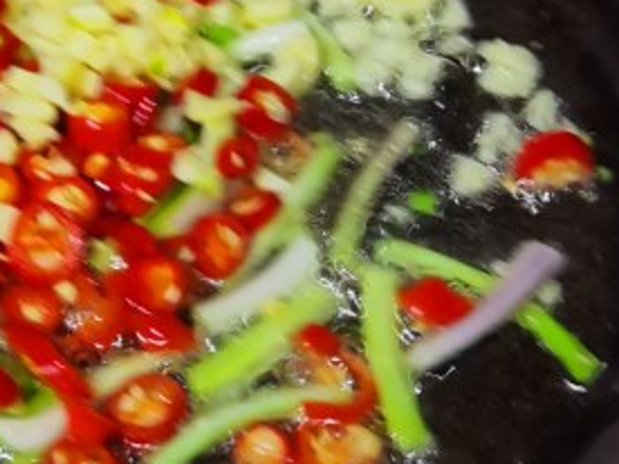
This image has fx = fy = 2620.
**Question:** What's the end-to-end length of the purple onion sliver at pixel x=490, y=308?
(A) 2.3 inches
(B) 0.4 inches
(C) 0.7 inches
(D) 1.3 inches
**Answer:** (D)

